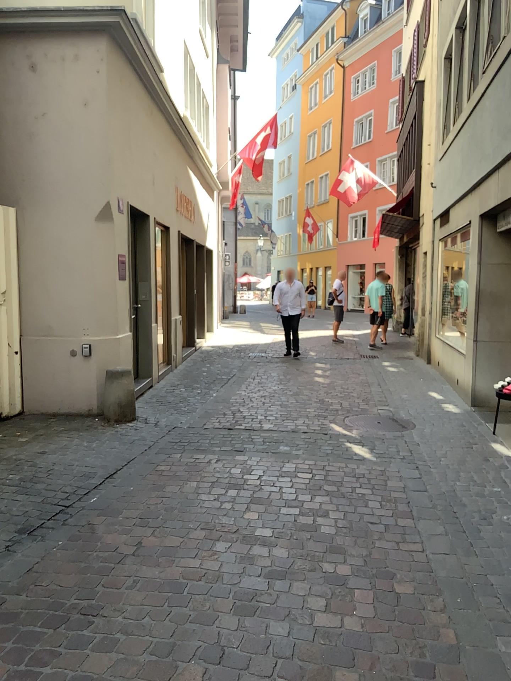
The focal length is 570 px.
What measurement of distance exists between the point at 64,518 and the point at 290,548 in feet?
4.56

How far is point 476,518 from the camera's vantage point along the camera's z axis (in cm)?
351

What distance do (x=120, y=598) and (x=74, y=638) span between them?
12.0 inches

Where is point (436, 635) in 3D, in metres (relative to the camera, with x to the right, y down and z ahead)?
(0.73, 1.21, 2.33)

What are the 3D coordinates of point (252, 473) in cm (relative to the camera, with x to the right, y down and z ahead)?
(-3, 101, 427)

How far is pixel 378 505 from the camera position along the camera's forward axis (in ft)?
12.1

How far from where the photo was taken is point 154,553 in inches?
117

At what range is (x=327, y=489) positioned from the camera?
395 centimetres

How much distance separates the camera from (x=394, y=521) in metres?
3.44

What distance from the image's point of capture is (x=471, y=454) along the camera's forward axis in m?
4.78

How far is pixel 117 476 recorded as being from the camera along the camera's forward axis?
4172mm

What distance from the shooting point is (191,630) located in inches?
90.7

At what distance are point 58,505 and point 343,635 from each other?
2092 mm

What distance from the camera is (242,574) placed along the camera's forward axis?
2754 millimetres

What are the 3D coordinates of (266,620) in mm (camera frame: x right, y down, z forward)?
(40, 1176, 2387)
